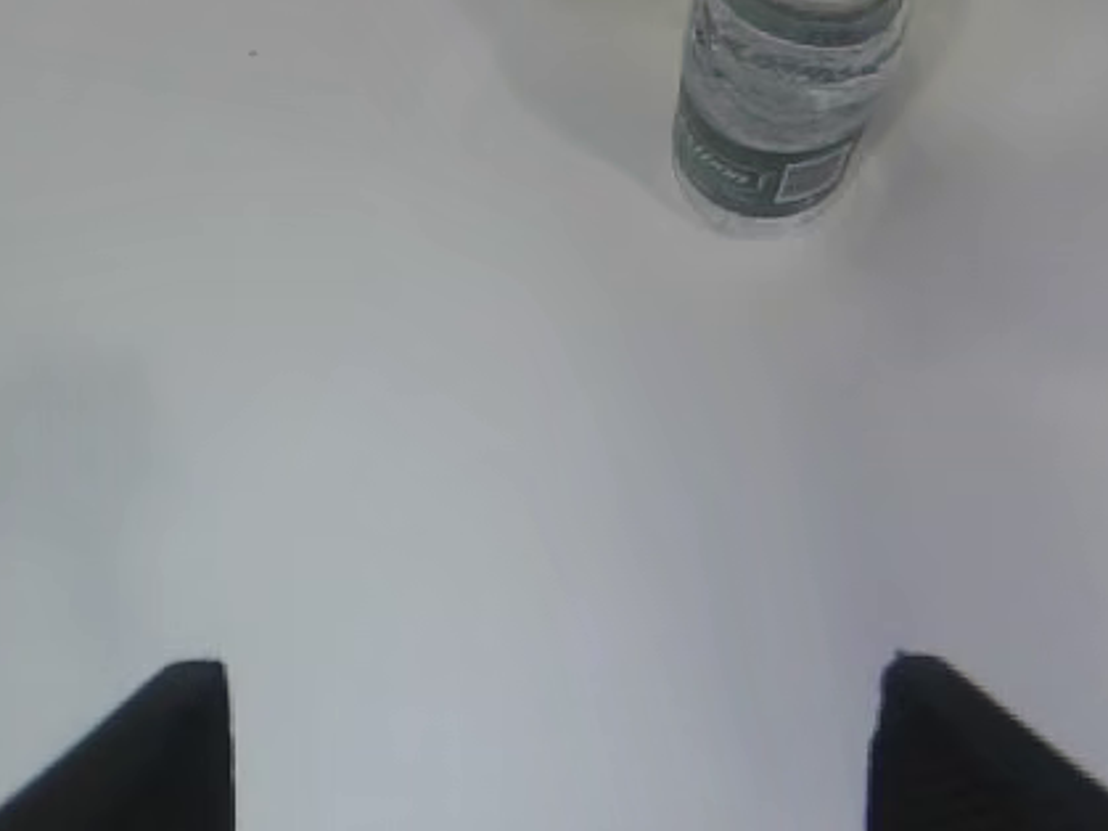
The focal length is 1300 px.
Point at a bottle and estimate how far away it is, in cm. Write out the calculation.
Pixel: (797, 27)
Endpoints: (694, 9), (902, 36)
Span in the image = √((902 − 694)² + (36 − 9)²) = 210 px
True span ≈ 5.5 cm
Distance = focal length × true span ÷ span in the image = 1300 × 5.5 ÷ 210 = 34.0 cm
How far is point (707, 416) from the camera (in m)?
0.45
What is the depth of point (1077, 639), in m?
0.42
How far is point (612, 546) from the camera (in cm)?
43.8
